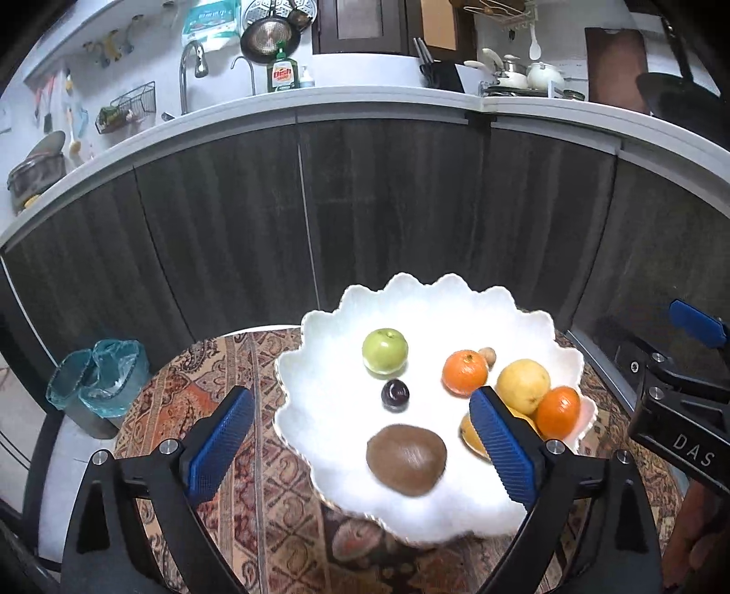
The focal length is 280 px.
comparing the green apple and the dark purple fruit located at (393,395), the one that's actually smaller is the dark purple fruit.
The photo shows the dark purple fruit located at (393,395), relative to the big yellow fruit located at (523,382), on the left.
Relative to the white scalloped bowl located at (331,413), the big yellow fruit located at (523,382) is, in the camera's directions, 169 mm to the right, 31 mm up and 33 mm back.
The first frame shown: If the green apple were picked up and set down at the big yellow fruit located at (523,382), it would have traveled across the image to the right.
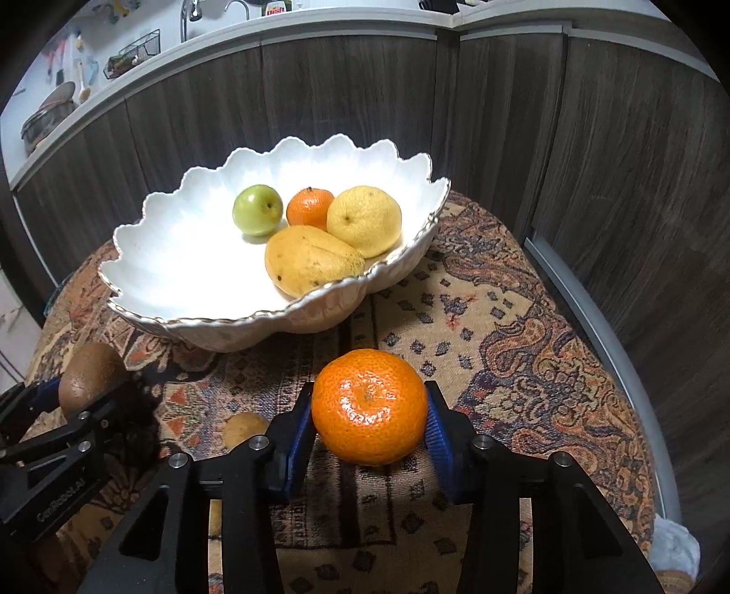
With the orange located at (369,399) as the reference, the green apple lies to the left in the picture.
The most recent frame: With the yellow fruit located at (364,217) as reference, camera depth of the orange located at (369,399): closer.
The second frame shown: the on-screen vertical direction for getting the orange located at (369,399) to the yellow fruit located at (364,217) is up
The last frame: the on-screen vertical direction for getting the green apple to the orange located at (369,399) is down
